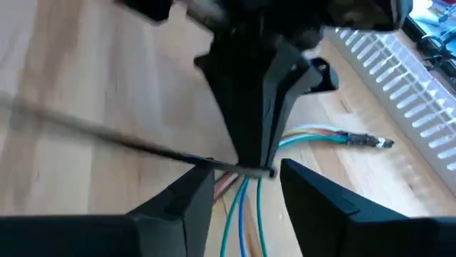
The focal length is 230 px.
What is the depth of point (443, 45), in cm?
41.0
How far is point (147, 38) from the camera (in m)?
0.216
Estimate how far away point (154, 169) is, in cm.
15.3
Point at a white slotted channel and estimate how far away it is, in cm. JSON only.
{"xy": [418, 103], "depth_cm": 26.6}
